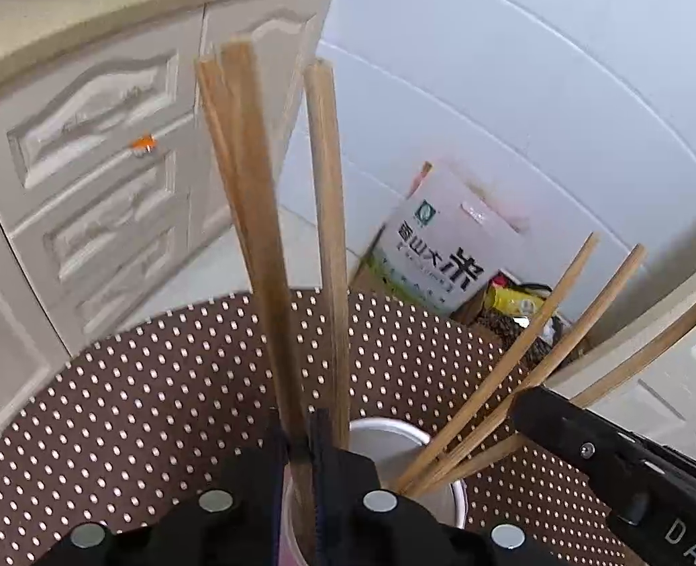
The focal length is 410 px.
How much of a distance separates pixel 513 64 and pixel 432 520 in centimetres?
87.4

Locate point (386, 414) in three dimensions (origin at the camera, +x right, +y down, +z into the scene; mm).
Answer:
(29, 91, 279)

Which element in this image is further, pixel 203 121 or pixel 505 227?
pixel 505 227

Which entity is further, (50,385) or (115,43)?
(115,43)

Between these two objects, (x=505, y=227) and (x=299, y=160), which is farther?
(x=299, y=160)

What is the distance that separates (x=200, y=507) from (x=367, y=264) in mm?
990

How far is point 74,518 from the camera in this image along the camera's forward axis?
0.17m

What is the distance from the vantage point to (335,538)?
65 millimetres

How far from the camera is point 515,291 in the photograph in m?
1.00

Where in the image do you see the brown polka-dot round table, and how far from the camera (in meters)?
[133, 414], 0.221 meters

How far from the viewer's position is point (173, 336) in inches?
10.21

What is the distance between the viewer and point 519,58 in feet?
2.29

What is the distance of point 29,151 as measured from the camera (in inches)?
15.10

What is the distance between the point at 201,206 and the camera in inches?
36.03

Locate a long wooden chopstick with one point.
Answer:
(254, 226)

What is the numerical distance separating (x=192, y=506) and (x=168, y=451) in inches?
7.00

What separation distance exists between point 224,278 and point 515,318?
30.32 inches

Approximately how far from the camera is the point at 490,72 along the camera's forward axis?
749 mm

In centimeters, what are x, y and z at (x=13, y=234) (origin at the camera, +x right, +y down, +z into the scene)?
(-45.1, -7.9, 42.6)
